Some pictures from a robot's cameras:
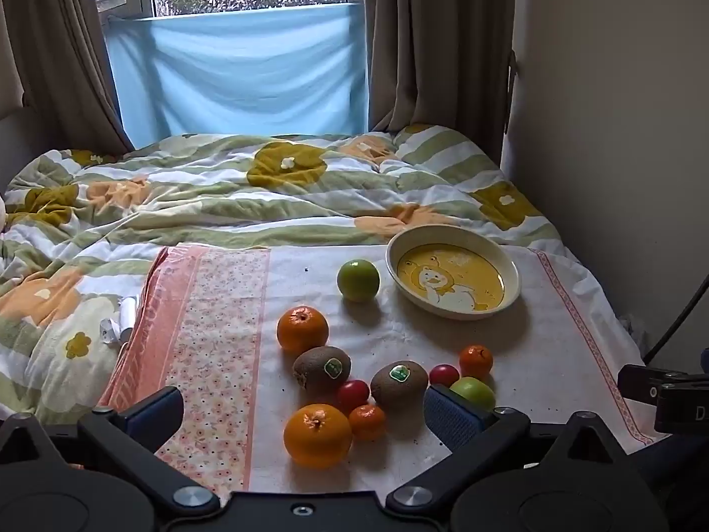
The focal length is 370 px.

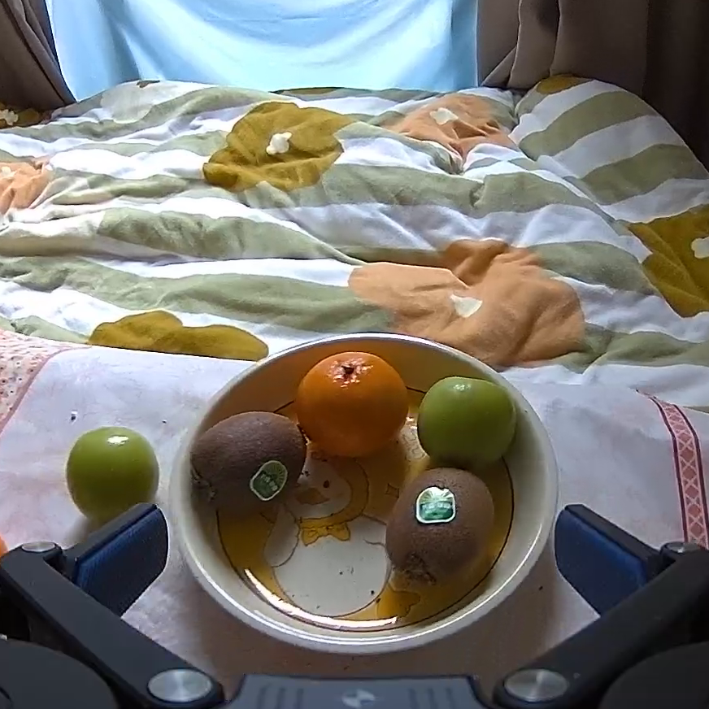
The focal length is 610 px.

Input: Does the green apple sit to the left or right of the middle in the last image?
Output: right
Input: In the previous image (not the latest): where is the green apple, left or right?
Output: right
